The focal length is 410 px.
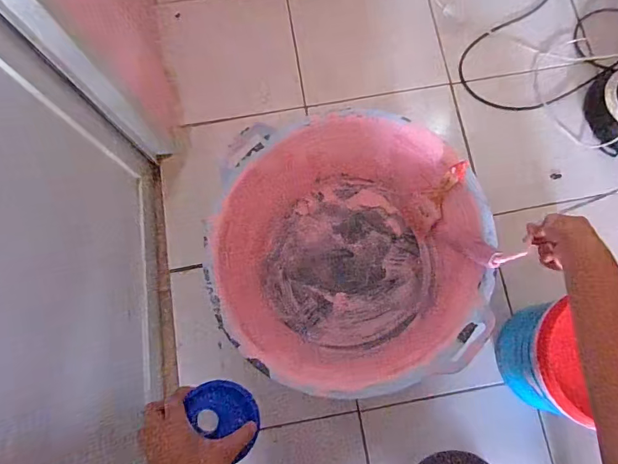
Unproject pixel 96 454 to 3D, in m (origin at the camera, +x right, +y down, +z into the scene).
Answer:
(-0.295, 0.315, 0.593)

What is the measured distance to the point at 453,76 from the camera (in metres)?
0.869

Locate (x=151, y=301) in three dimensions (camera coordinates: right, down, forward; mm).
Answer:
(-284, 130, 780)

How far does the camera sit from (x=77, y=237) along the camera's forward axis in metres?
0.637

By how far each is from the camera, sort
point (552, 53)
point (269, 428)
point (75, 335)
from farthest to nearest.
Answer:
1. point (552, 53)
2. point (269, 428)
3. point (75, 335)

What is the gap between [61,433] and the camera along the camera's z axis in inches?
21.24

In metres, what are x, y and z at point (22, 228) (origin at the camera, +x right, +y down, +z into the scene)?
(-0.347, 0.000, 0.546)

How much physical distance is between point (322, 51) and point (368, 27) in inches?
4.82

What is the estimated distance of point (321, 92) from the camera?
900 millimetres

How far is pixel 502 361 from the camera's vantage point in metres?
0.685

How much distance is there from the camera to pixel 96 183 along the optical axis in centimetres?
69.2

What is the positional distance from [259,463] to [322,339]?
22.6cm

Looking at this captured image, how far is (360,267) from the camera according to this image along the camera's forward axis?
2.520ft

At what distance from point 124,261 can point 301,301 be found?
1.009 feet

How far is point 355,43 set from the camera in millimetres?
946

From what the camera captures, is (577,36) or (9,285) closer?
(9,285)

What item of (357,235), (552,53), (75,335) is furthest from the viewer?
(552,53)

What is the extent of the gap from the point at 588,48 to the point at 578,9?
0.122 m

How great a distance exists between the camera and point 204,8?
0.978m

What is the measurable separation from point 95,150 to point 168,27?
0.408m

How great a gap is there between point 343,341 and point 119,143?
518mm

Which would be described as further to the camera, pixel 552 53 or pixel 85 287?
pixel 552 53

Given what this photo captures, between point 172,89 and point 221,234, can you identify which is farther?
point 172,89
